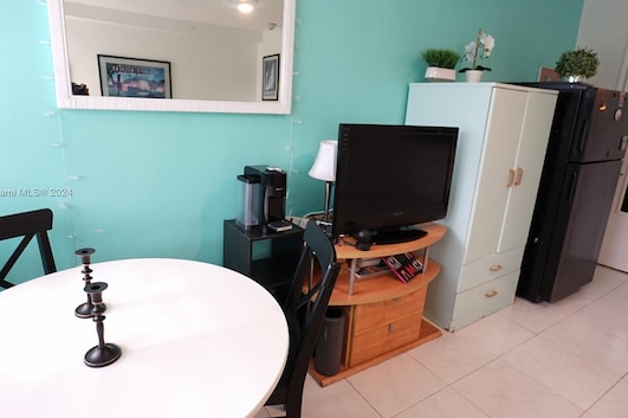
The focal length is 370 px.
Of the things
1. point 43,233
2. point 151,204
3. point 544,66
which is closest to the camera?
point 43,233

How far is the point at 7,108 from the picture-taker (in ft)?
4.50

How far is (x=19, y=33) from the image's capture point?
1329mm

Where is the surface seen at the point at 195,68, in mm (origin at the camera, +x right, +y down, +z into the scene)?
(-566, -673, 1695)

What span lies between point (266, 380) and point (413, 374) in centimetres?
139

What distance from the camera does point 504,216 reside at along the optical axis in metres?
2.45

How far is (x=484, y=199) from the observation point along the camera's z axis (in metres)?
2.27

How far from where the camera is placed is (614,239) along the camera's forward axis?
356 centimetres

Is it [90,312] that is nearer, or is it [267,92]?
[90,312]

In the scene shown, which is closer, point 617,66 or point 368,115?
point 368,115

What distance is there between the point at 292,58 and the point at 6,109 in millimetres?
1302

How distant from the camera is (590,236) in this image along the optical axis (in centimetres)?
290

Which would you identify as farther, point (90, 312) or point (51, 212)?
point (51, 212)

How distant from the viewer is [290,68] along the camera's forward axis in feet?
6.33

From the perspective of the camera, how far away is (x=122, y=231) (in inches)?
68.0

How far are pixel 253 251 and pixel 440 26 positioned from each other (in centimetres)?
198

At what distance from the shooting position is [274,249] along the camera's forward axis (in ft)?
7.05

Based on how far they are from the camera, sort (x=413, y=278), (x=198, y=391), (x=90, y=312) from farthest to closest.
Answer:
(x=413, y=278)
(x=90, y=312)
(x=198, y=391)

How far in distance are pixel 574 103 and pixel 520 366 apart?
5.56ft

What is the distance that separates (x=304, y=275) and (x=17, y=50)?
1449mm

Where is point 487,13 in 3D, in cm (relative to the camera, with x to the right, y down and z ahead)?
(130, -146, 273)

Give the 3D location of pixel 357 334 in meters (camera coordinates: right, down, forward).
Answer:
(0.23, 0.67, 1.99)

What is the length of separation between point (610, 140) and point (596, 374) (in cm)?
158
